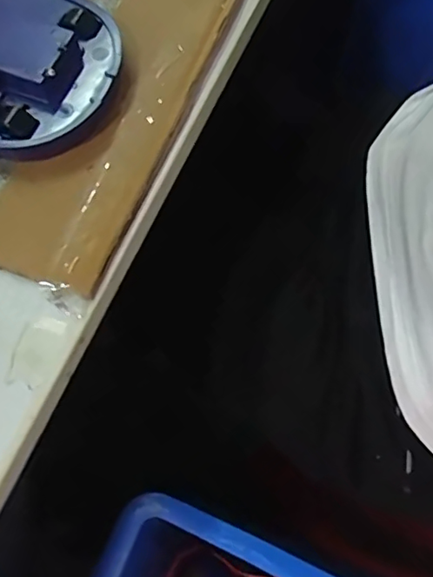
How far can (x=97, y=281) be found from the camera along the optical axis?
0.829 feet

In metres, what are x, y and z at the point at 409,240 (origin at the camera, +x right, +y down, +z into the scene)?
(0.109, -0.028, 0.312)

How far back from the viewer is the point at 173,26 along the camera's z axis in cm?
30.4

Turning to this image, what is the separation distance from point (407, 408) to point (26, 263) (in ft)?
0.73

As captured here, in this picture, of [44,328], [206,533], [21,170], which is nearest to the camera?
[44,328]

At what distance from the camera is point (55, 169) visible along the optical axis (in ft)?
0.90

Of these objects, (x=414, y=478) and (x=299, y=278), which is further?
(x=299, y=278)

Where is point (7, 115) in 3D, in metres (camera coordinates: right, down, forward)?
(-0.101, -0.084, 0.260)

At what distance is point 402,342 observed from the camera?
1.022 feet

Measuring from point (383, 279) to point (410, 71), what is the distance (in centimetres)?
38.8

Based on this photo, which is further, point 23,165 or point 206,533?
point 206,533

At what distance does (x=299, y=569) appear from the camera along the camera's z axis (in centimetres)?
33.9

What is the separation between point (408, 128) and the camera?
344mm

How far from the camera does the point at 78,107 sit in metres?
0.27

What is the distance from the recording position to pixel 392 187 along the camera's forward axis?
1.069 feet

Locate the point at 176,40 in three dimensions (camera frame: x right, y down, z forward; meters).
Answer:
(-0.023, -0.139, 0.302)

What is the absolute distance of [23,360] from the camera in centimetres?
24.1

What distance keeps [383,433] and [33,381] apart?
224mm

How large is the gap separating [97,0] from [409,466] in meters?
0.34

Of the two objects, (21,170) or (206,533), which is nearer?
(21,170)

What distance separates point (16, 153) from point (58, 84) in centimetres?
4.0

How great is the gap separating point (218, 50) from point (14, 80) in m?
0.12

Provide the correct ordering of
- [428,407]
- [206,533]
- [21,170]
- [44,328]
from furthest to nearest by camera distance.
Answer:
[206,533] > [428,407] > [21,170] > [44,328]
